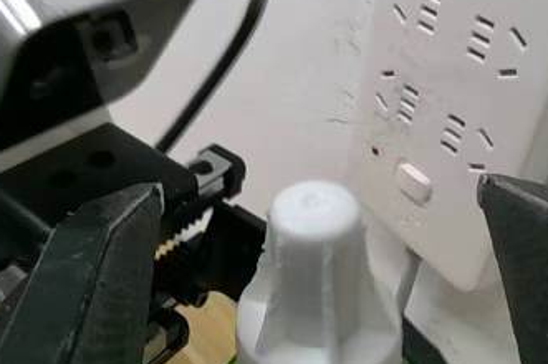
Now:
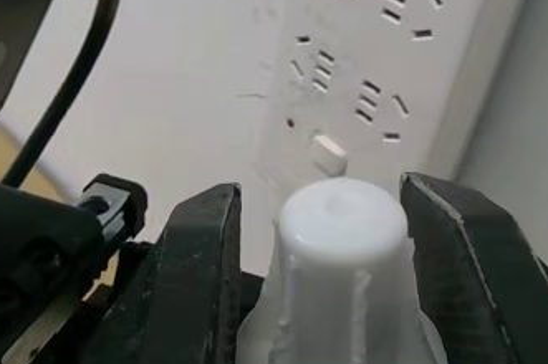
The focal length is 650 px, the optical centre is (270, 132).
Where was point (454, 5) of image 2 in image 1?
[539, 47]
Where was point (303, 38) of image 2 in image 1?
[388, 73]
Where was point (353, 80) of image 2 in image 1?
[438, 113]
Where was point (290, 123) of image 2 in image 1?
[375, 150]
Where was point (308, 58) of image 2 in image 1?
[393, 91]
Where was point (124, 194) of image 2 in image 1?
moved
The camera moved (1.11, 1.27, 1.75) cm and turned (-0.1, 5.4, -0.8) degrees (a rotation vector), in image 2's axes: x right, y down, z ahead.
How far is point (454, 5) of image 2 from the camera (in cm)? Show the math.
Match in image 1: (539, 47)
Lens distortion: small
Without the rotation = (539, 47) rotated by (0.1, -5.4, 0.8) degrees = (471, 52)
Parallax in y = 52 - 5 = 47 px
Pixels from centre = 52 - 132 = -80 px
Depth = (focal length * move down - pixels from centre * move ahead) / parallax = (650 * 1.27 - (-80) * 1.75) / 47 = (825.5 - (-140)) / 47 = 965.5 / 47 = 20.5 cm
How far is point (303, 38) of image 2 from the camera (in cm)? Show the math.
Match in image 1: (388, 73)
Lens distortion: small
Without the rotation = (388, 73) rotated by (0.1, -5.4, 0.8) degrees = (326, 74)
Parallax in y = 74 - 38 = 36 px
Pixels from centre = 74 - 132 = -58 px
Depth = (focal length * move down - pixels from centre * move ahead) / parallax = (650 * 1.27 - (-58) * 1.75) / 36 = (825.5 - (-101.5)) / 36 = 927 / 36 = 25.8 cm
